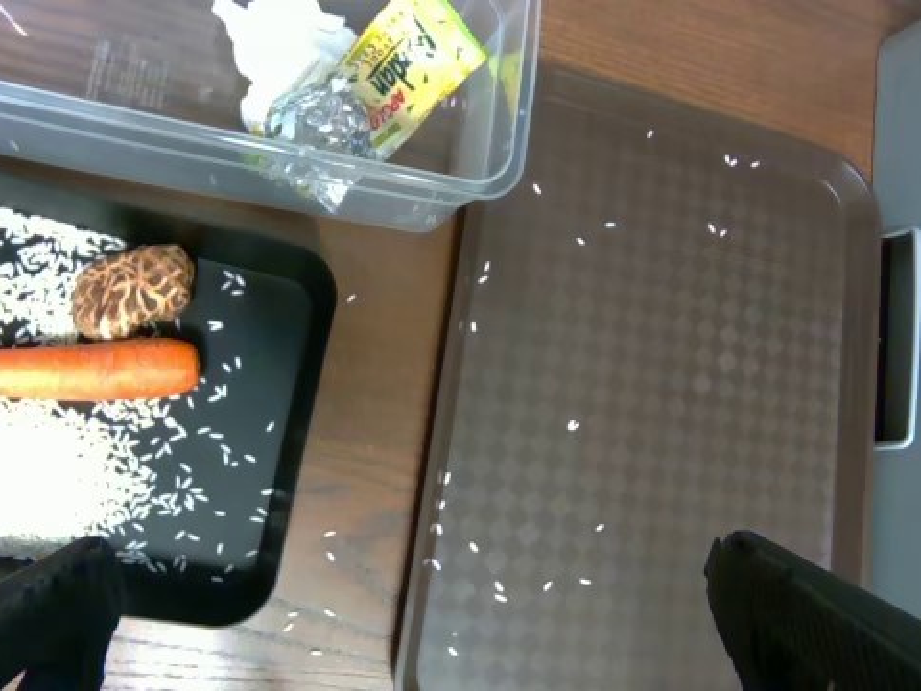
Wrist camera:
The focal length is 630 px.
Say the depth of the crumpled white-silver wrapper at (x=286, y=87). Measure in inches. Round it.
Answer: 13 inches from the camera.
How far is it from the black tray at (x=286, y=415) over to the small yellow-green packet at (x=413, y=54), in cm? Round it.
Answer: I get 21 centimeters.
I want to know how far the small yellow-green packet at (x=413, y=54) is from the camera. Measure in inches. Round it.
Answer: Approximately 13 inches.
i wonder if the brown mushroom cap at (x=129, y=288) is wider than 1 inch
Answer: Yes
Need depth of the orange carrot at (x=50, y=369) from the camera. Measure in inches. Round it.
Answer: 12 inches.
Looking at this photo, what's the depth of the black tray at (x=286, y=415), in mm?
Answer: The black tray at (x=286, y=415) sits about 337 millimeters away.
